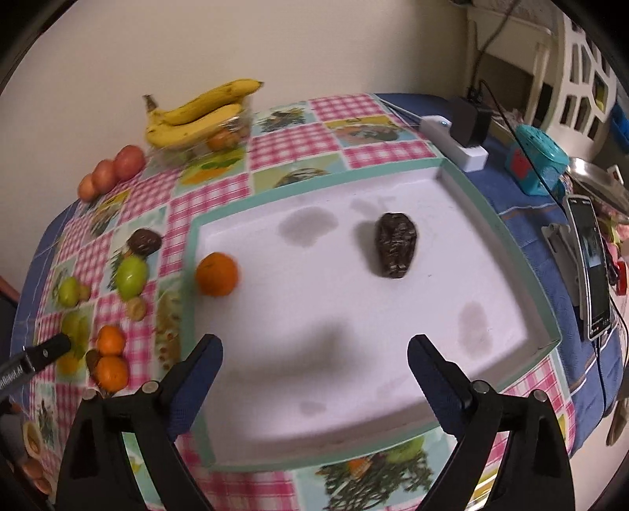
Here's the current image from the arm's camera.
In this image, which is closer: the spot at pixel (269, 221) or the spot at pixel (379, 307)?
the spot at pixel (379, 307)
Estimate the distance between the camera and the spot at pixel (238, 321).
around 18.9 cm
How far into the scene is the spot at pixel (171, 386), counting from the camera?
around 6.6 cm
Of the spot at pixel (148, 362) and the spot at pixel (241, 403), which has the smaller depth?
the spot at pixel (241, 403)
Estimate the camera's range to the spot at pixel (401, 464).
around 11.9 cm
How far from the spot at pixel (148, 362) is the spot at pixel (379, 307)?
around 21.7 cm
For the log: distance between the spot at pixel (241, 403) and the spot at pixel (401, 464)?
around 12.6 cm
